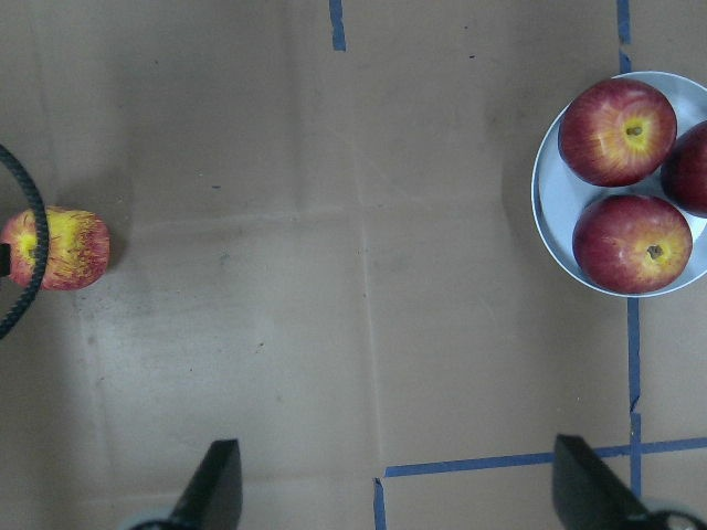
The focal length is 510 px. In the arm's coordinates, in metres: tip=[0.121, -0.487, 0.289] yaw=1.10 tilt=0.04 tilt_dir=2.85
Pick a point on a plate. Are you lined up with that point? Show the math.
Plate: pixel (560, 195)
Spot straight below the gripper: (373, 312)
Gap right in the picture ≈ 0.159 m
Gap up in the picture ≈ 0.099 m
Picture right, in the arm's axes = (cos(yaw), sin(yaw)) = (cos(1.10), sin(1.10)) = (0.454, 0.891)
Picture up, in the arm's axes = (-sin(yaw), cos(yaw)) = (-0.891, 0.454)
Move = gap right × picture right + gap up × picture up = 0.159 × (0.454, 0.891) + 0.099 × (-0.891, 0.454) = (-0.016, 0.187) m
Target = tip + move = (0.121, -0.487) + (-0.016, 0.187) = (0.105, -0.300) m
Length of the move = √((-0.016)² + 0.187²) = 0.188 m
Lined up (within 0.02 m)? 0.188 ≥ 0.02, so no
